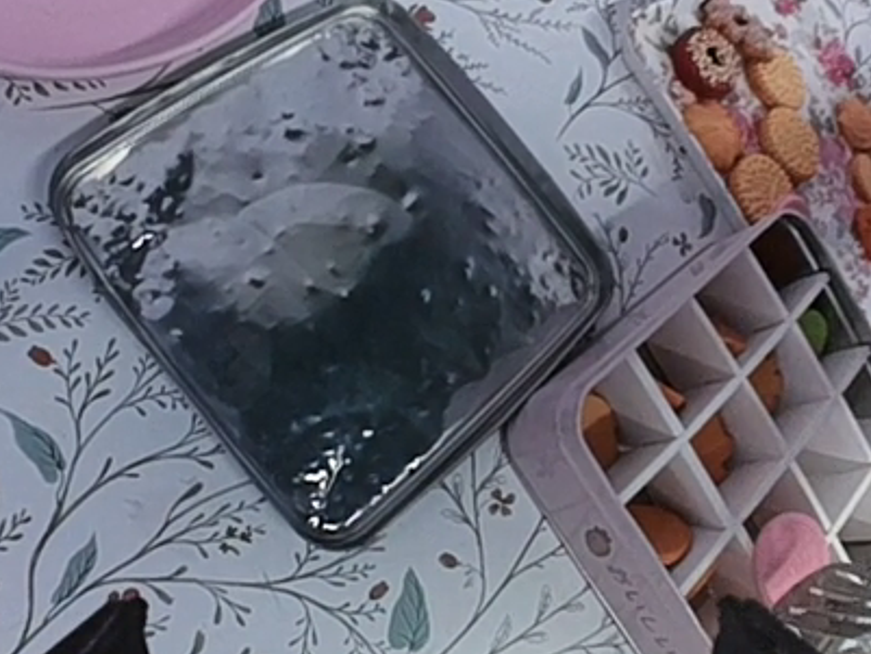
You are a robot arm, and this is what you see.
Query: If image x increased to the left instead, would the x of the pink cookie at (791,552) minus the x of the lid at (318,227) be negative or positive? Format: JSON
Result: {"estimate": "negative"}
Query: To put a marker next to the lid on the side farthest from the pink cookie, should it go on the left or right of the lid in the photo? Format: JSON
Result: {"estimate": "left"}
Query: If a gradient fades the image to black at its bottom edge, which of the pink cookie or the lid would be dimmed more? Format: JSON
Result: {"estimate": "the pink cookie"}
